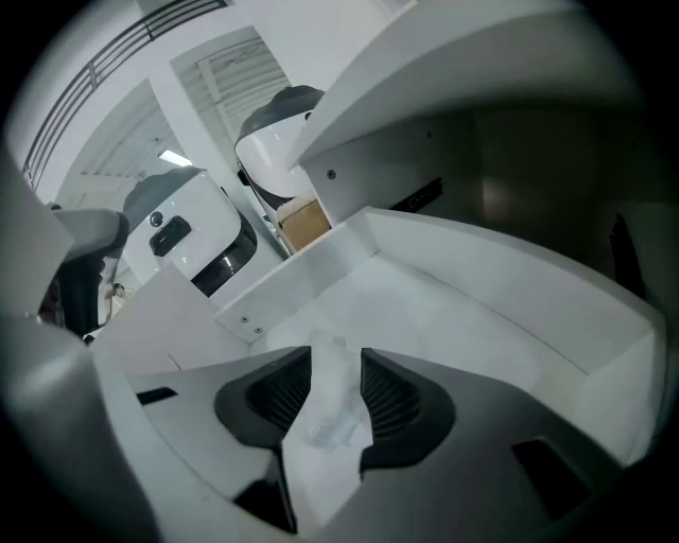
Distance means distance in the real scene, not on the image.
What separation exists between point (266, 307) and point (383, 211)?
0.22 m

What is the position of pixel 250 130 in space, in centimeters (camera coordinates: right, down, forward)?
(-32.6, -51.2, 43.9)

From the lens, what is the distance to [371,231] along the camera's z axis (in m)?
0.26

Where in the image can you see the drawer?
[479, 309]

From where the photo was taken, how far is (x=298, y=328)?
22.9 cm

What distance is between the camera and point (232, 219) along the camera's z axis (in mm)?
567

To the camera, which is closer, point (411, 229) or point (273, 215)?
point (411, 229)

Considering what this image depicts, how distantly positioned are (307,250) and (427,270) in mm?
168

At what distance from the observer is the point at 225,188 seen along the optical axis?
0.98 meters

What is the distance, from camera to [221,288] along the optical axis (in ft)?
1.77

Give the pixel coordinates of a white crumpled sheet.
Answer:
(331,419)

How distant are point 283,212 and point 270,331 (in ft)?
0.85

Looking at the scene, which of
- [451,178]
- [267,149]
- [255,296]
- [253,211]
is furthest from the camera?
[253,211]

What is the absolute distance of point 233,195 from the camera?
1029mm

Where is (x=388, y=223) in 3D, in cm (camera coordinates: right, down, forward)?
(6.6, -6.0, 20.2)

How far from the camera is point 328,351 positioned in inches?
7.19

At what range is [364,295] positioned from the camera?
0.733 ft

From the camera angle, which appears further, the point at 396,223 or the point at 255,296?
the point at 255,296

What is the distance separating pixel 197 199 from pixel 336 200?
57.8 centimetres
